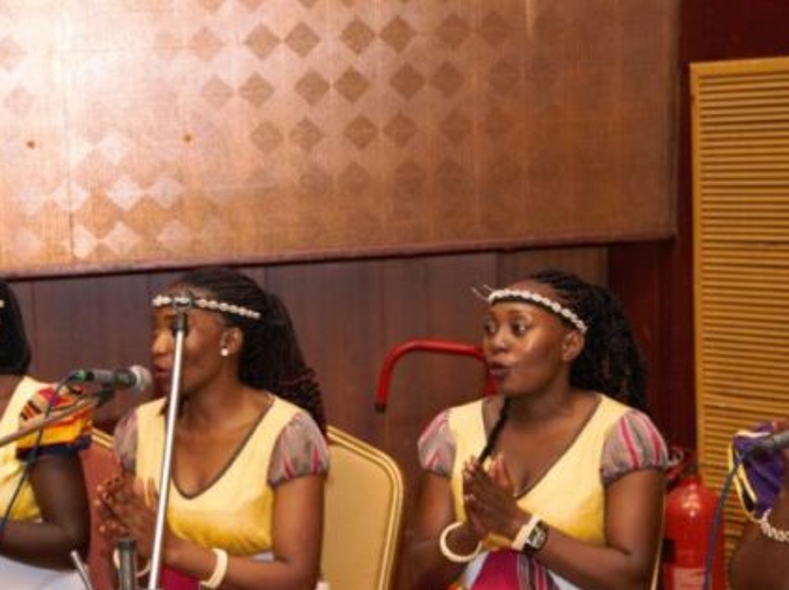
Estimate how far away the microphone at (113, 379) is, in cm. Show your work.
Edges: (66, 377), (152, 381)
Real span parallel to the image plane ~ 12.8 cm
Apparent span = sqrt((152 - 66)**2 + (381 - 377)**2) = 86 px
Focal length ~ 1860 px
Depth = focal length * real span / apparent span = 1860 * 12.8 / 86 = 276.8 cm
